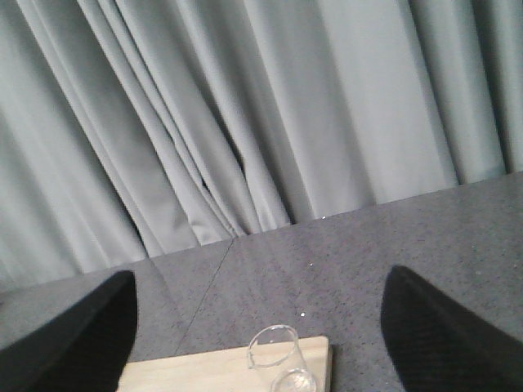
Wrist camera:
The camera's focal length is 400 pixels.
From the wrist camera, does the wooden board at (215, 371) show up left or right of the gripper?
left

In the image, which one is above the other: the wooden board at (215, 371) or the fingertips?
the fingertips

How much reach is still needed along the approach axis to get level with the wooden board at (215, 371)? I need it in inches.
10.0 in

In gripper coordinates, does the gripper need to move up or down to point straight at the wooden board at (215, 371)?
down

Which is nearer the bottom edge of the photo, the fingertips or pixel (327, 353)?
pixel (327, 353)

